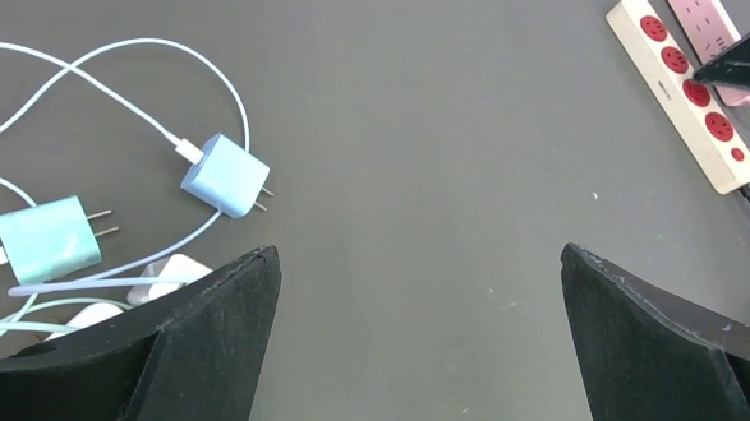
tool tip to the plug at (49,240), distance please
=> 0.25 m
